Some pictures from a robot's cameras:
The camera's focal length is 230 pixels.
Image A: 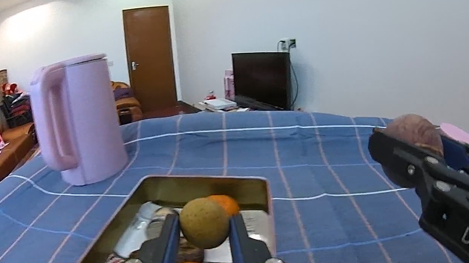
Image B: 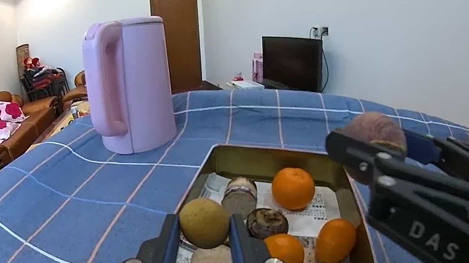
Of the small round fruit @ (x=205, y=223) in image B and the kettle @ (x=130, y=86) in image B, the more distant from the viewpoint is the kettle.
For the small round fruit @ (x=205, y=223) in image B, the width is 0.024 m.
